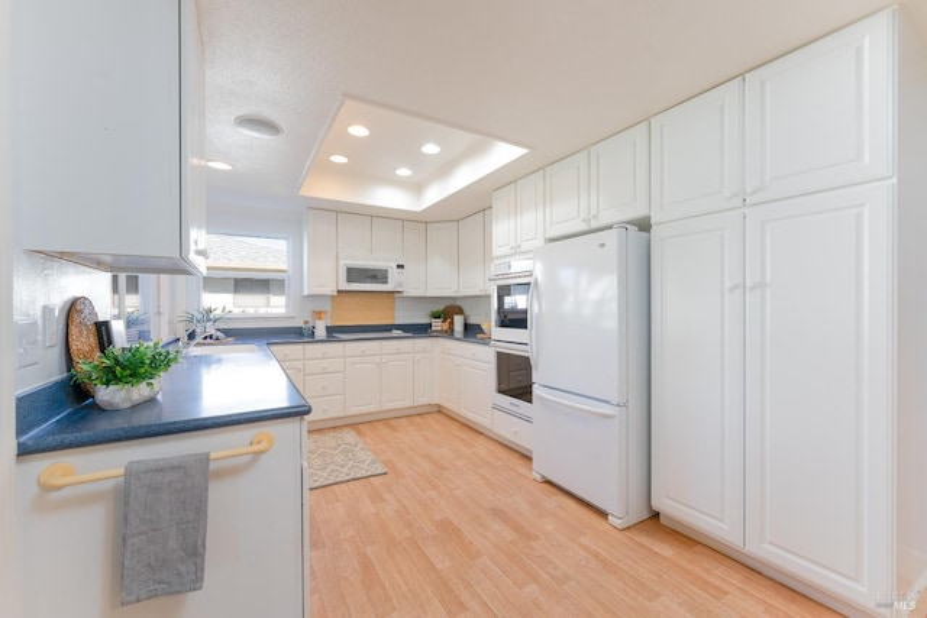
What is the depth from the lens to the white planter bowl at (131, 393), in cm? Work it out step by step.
Edge pixels: (93, 398), (161, 389)
Physical size across the view ~ 20.0 cm
Size in pixels = sqrt((161 - 93)**2 + (398 - 389)**2) = 69 px
Focal length ~ 370 px
Depth = focal length * physical size / size in pixels = 370 * 20.0 / 69 = 107.2 cm
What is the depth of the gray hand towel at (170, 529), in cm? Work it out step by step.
Edge pixels: (168, 456), (162, 597)
Physical size across the view ~ 35.5 cm
Size in pixels = sqrt((168 - 162)**2 + (597 - 456)**2) = 141 px
Depth = focal length * physical size / size in pixels = 370 * 35.5 / 141 = 93.2 cm
